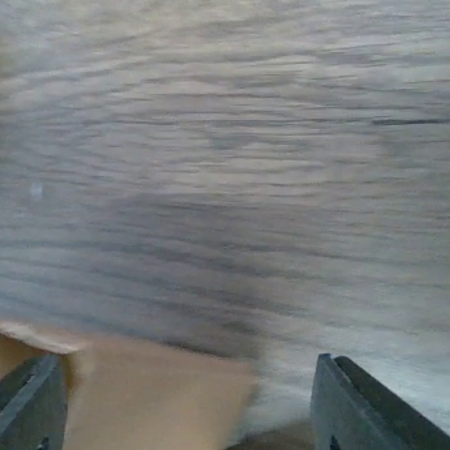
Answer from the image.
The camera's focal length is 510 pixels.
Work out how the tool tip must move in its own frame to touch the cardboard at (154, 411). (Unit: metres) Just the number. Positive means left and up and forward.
0.01, -0.05, 0.04
